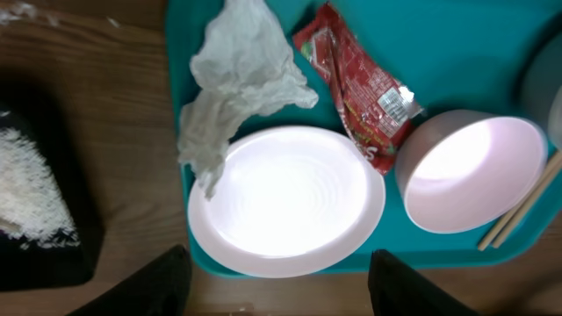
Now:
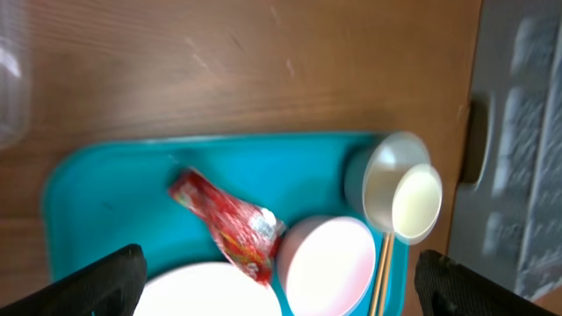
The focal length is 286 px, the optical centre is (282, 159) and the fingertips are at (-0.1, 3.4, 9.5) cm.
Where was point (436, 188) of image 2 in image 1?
out of view
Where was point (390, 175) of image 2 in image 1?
out of view
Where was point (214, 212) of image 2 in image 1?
[344, 77]
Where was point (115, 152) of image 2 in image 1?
out of view
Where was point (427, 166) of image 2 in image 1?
out of view
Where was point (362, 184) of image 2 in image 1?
[559, 79]
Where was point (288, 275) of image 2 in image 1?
[413, 173]
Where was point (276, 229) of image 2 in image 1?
[411, 115]
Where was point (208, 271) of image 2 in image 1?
[317, 139]
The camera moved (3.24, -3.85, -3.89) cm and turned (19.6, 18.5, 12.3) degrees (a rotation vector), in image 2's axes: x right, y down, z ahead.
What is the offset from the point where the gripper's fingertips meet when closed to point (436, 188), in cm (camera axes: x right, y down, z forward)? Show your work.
In image 1: out of view, so can't triangulate
Depth by eye ≈ 30.1 cm
Right of the camera ≈ 16.4 cm
Down from the camera ≈ 3.1 cm
From the fingertips = (right, down, depth) − fingertips = (16.4, 3.1, 30.1) − (-0.1, 3.4, 9.5) = (16.5, -0.3, 20.6) cm
Between the fingers? no
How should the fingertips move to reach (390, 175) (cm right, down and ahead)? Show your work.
In image 1: out of view, so can't triangulate
Depth by eye ≈ 30.6 cm
Right of the camera = (x − centre x) × depth ÷ focal length = (390 − 282) × 30.6 ÷ 286 = 11.6 cm
Down from the camera = (y − centre y) × depth ÷ focal length = (175 − 159) × 30.6 ÷ 286 = 1.7 cm
From the fingertips = (right, down, depth) − fingertips = (11.6, 1.7, 30.6) − (-0.1, 3.4, 9.5) = (11.7, -1.7, 21.1) cm
Between the fingers? no
